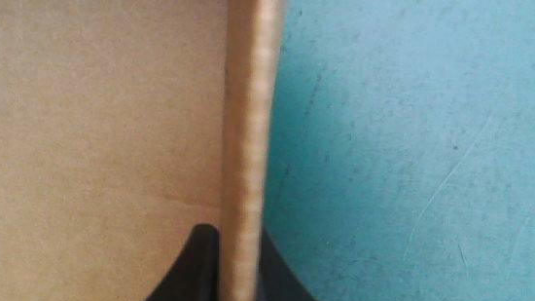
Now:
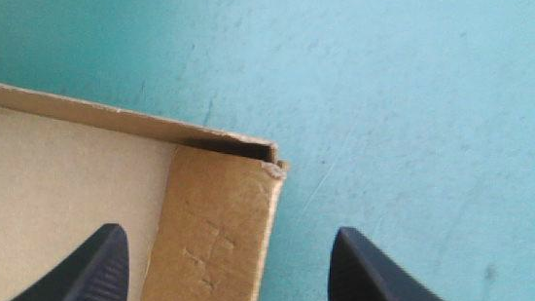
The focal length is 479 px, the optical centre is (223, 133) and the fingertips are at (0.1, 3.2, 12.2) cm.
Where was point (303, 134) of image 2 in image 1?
[430, 114]
